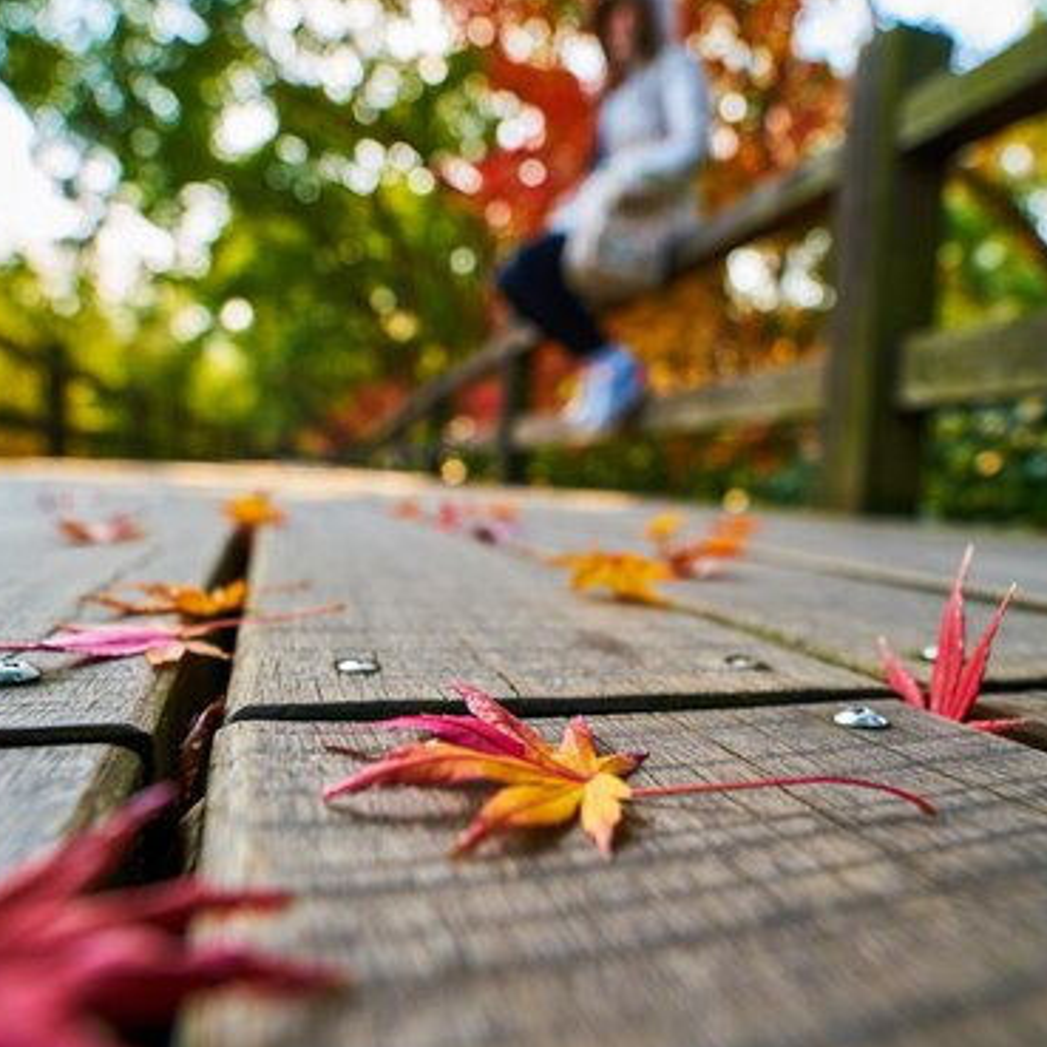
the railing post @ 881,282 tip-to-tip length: 0.99 m
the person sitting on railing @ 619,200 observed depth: 2.99 m
